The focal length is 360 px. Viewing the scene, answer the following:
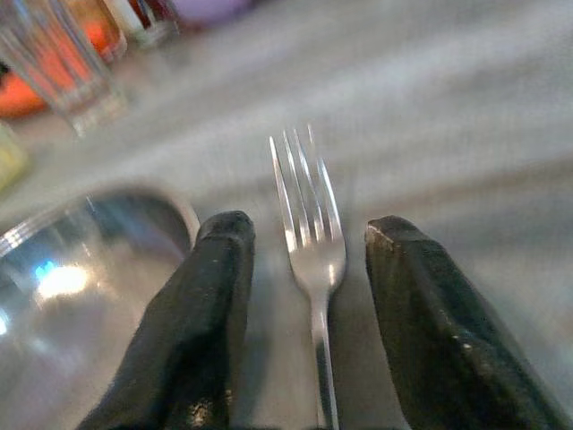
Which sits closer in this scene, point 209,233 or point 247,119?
point 209,233

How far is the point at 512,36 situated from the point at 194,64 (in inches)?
9.06

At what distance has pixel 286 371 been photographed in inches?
3.85

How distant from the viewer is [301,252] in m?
0.12

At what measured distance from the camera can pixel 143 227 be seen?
149 mm

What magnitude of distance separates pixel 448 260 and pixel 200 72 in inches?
10.20

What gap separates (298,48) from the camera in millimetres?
243

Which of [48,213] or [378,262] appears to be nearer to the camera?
[378,262]

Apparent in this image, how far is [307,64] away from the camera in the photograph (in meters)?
0.22

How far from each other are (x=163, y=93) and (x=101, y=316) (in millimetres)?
201

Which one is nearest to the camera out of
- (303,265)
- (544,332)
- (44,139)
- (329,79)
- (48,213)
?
(544,332)

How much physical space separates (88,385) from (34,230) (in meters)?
0.07

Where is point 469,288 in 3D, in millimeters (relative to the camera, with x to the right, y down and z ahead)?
(34, 15, 68)

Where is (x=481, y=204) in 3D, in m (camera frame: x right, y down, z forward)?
(0.059, -0.002, 0.111)

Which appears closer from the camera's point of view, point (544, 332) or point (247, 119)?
point (544, 332)

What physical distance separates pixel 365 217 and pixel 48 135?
0.31 metres

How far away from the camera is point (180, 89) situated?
0.28 meters

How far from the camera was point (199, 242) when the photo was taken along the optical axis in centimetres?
8.1

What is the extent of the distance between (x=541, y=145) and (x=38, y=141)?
14.21 inches

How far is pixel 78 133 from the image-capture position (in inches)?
11.55

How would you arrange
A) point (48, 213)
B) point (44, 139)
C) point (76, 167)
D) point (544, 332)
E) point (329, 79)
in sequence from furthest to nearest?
point (44, 139) > point (76, 167) > point (329, 79) > point (48, 213) > point (544, 332)

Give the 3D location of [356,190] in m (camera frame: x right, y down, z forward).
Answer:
(0.026, -0.007, 0.134)

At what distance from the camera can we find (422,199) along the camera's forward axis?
121 millimetres
